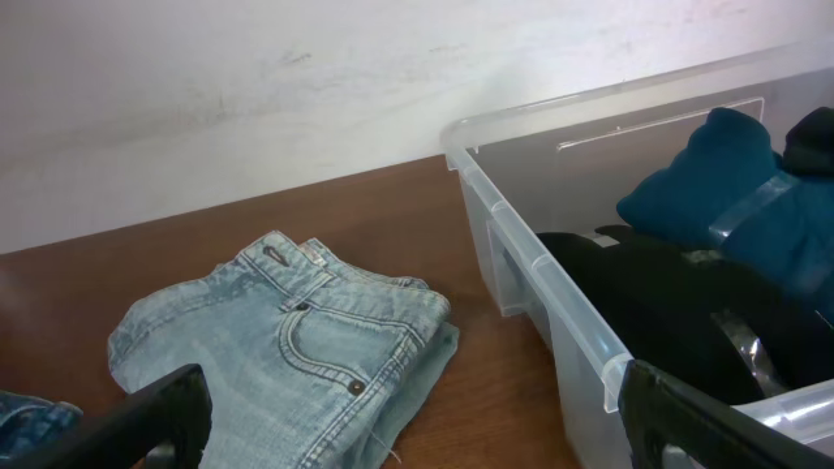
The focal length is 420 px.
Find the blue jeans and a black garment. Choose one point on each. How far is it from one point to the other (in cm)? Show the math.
Blue jeans: pixel (319, 339), depth ≈ 30.0 cm
Black garment: pixel (809, 141), depth ≈ 30.4 cm
Difference in the image plane ≈ 38.2 cm
Depth difference = 30.4 - 30.0 = 0.4 cm
Total distance = √(difference in the image plane² + depth difference²) = √(38.2² + 0.4²) = 38.2 cm
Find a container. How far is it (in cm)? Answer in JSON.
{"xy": [551, 156], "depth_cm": 35.9}
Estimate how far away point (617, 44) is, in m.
0.596
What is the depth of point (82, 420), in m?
0.290
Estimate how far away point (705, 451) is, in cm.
6.9
